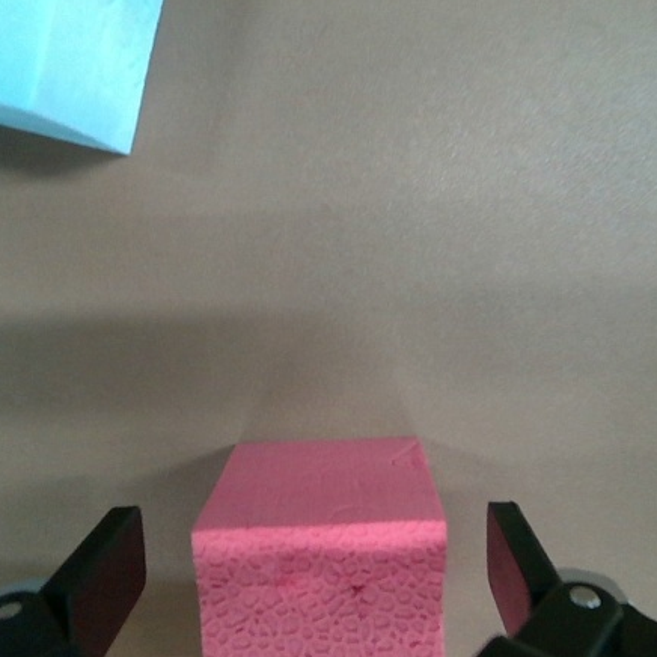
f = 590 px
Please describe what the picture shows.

A pink block sits between two dark gripper jaws on a plain greyish-beige surface, with part of a light blue block visible in the upper left corner.

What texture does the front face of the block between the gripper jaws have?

A bumpy, pebble-like cell texture.

How far is the pink cube at (321, 558) from where the fingertips are, in inches? Return JSON.

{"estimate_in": 1.4}

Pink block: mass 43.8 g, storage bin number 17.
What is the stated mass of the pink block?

43.8 g

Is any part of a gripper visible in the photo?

Yes, two dark jaws.

